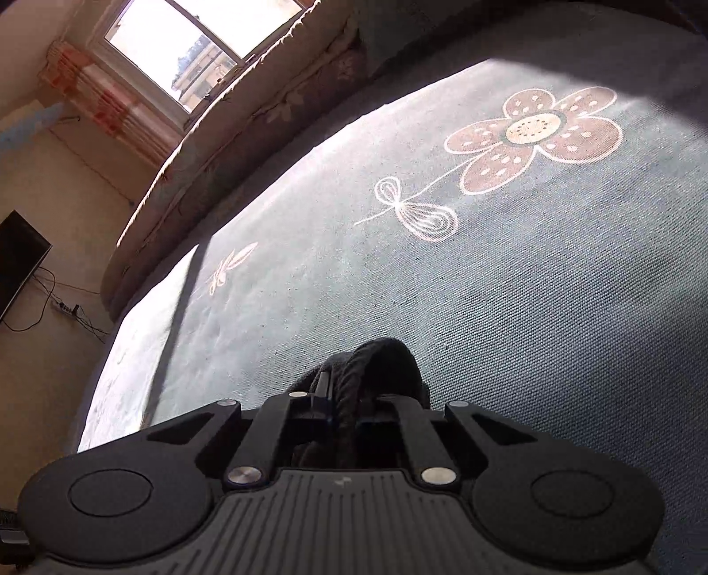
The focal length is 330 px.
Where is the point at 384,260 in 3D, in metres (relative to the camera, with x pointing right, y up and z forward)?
(0.027, 0.030, 0.223)

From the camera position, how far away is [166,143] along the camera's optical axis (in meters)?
2.03

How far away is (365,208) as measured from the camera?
281mm

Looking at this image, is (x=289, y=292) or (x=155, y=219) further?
(x=155, y=219)

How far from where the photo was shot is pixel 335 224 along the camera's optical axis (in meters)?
0.30

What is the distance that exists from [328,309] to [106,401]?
0.70 m

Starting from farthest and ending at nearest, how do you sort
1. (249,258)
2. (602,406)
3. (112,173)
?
(112,173), (249,258), (602,406)

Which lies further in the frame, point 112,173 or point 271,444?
point 112,173

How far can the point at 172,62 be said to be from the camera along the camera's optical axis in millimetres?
1792

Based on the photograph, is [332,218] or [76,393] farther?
[76,393]

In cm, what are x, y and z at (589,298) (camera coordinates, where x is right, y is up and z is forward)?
(10.4, 0.3, 11.2)

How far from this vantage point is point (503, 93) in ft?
0.80

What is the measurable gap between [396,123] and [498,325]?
313 millimetres

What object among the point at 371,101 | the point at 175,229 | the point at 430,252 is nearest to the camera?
the point at 430,252

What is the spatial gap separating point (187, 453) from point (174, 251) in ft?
3.48

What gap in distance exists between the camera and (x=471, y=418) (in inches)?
3.02

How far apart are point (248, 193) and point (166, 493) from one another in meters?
0.69

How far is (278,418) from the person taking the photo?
80 mm

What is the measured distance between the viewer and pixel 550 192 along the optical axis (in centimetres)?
15.4

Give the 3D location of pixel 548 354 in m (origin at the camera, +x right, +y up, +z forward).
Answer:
(0.083, -0.020, 0.115)

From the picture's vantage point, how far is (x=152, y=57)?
172.8cm

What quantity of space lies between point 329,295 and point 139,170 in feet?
9.35

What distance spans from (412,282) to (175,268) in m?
0.73
